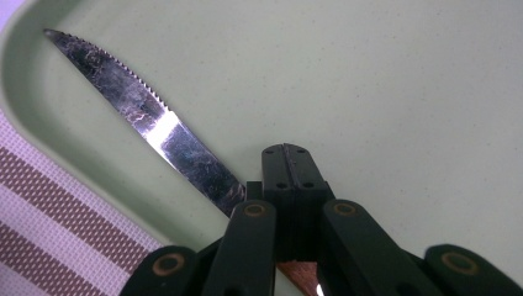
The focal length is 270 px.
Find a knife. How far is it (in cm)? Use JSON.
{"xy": [144, 116], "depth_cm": 11.6}
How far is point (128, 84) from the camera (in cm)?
11.6
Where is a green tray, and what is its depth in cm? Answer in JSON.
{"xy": [400, 93], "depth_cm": 12.7}
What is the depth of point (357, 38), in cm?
12.7
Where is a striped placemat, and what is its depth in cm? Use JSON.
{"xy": [56, 227], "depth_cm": 10.9}
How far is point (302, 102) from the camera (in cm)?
12.2
